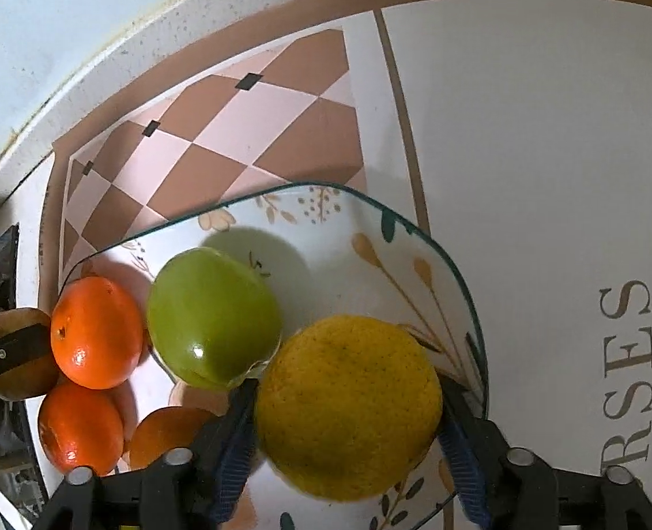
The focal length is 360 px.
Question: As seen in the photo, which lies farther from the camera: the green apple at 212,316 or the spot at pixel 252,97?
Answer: The spot at pixel 252,97 is deeper.

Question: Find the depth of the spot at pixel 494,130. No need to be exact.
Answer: It's 6 inches away.

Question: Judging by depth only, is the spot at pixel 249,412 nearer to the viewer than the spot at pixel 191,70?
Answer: Yes.

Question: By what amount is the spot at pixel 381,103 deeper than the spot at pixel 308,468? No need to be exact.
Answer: Just about 3 inches.

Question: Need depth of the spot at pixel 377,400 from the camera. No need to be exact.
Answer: Close to 3 inches.

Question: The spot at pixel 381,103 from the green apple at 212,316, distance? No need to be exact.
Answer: I get 5 inches.

